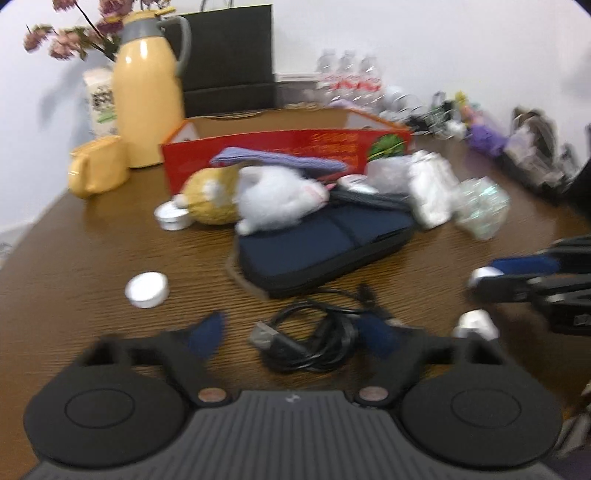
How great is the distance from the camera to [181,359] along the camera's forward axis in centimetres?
7.5

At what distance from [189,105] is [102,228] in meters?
0.408

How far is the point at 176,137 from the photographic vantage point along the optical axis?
34.3 cm

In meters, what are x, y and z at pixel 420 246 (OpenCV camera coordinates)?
(0.114, 0.000, 0.230)

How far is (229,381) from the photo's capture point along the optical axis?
5.17 inches

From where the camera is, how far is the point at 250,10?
1.447ft

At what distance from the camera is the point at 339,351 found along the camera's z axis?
0.425 ft

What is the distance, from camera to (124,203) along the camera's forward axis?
320 millimetres

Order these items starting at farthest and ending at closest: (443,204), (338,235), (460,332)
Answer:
(443,204)
(338,235)
(460,332)

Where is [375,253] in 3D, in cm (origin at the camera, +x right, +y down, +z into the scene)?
(6.0, 0.5, 19.7)

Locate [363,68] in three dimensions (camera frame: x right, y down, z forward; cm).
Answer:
(19.9, -50.5, 65.1)

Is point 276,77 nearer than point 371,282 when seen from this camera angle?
No

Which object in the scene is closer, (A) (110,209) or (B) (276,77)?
(A) (110,209)

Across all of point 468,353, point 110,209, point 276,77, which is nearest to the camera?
point 468,353

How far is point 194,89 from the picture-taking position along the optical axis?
527mm

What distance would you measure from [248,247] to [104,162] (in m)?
0.337

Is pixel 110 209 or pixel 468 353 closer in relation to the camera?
pixel 468 353

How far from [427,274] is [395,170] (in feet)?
0.413

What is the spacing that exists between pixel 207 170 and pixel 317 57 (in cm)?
61.6

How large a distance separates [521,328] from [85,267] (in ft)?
1.232

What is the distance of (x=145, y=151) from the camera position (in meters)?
0.429

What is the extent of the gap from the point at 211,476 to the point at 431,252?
23.5cm

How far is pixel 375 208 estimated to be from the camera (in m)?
0.222
